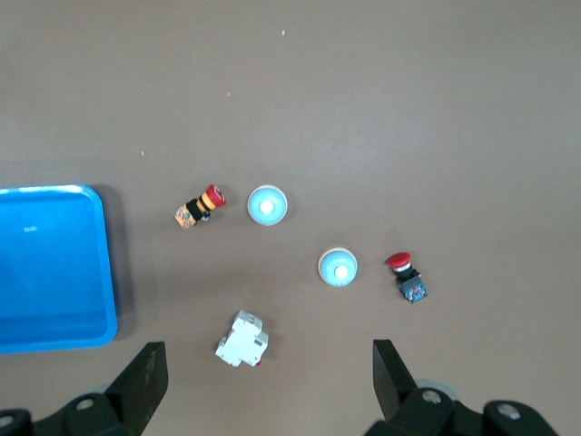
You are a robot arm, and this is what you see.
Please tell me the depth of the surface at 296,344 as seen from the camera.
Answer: The surface at 296,344 sits about 61 centimetres away.
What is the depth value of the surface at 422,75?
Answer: The surface at 422,75 sits about 55 centimetres away.
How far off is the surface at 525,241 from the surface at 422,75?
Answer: Roughly 33 centimetres in a straight line.
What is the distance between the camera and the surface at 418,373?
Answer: Its depth is about 62 centimetres.
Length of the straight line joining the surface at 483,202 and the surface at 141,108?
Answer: The distance is about 58 centimetres.
